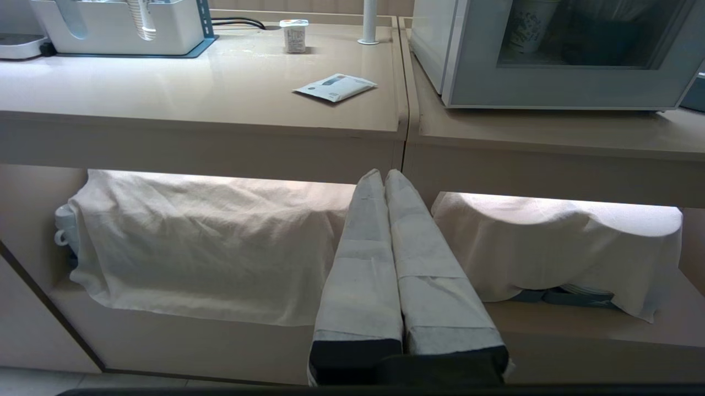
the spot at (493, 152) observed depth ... 52.3 cm
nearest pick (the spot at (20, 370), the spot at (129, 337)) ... The spot at (129, 337)
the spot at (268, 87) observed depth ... 64.0 cm
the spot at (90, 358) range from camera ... 101.9 cm
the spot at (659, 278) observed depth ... 78.1 cm
